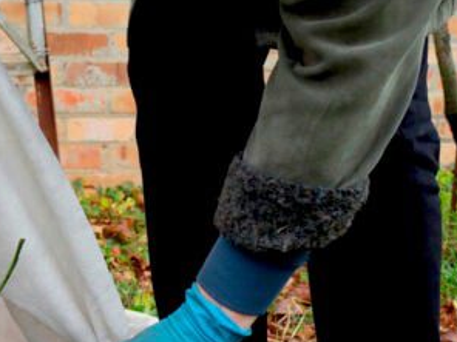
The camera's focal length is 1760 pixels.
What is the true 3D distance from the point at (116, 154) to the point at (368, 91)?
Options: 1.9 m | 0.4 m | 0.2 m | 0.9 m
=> 1.9 m
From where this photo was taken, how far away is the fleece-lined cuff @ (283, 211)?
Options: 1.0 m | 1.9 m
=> 1.9 m
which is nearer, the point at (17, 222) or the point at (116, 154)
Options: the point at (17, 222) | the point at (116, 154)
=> the point at (17, 222)
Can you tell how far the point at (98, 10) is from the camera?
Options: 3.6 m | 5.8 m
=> 3.6 m
